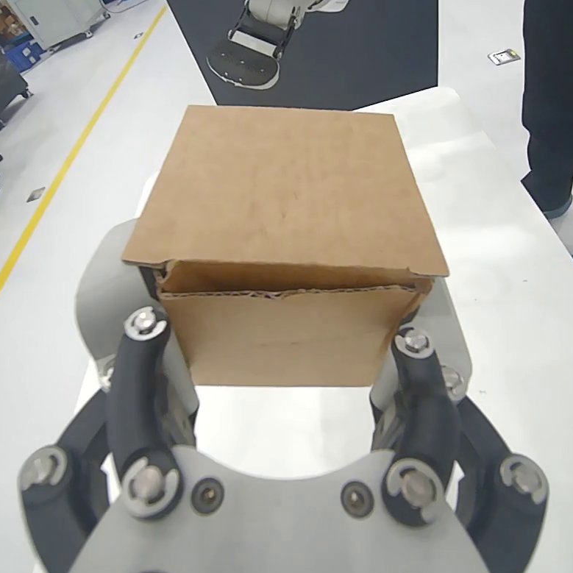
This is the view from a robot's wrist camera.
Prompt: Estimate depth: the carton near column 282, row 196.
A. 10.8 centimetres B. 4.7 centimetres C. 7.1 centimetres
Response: A

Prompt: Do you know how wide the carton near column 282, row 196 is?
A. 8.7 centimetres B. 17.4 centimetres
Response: A

